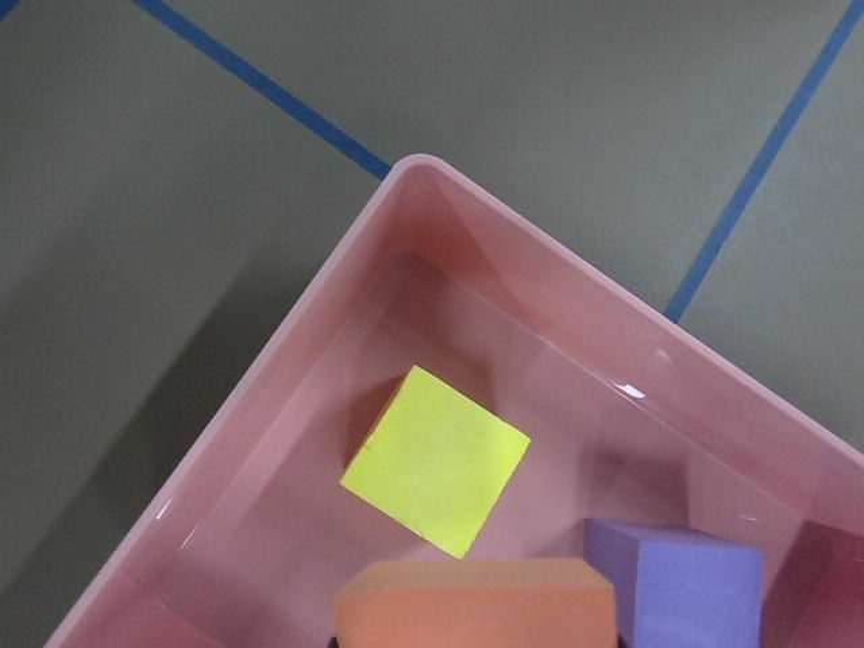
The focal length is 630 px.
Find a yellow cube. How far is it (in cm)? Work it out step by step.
Location: (436, 461)
Edges: (374, 422), (497, 501)
Span in pixels = √((497 - 374)² + (501 - 422)²) = 146 px
Real span ≈ 6.4 cm
Depth = focal length · real span / span in pixels = 630 · 6.4 / 146 = 27.6 cm
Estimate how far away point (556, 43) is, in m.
0.372
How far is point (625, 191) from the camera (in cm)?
36.6
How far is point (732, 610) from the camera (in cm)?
28.0
